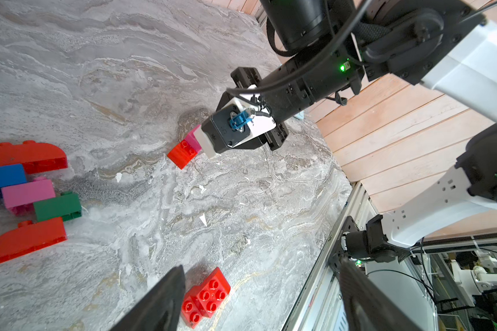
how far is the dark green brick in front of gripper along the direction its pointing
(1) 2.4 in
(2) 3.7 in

(2)

